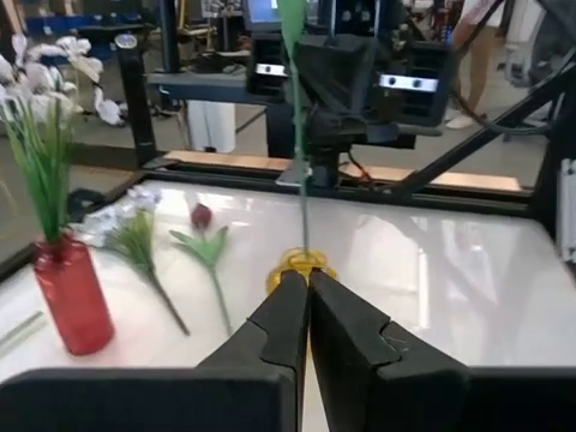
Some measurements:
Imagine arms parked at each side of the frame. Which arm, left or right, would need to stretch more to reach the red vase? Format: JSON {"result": "right"}
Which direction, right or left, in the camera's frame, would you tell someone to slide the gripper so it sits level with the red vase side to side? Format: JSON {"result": "left"}
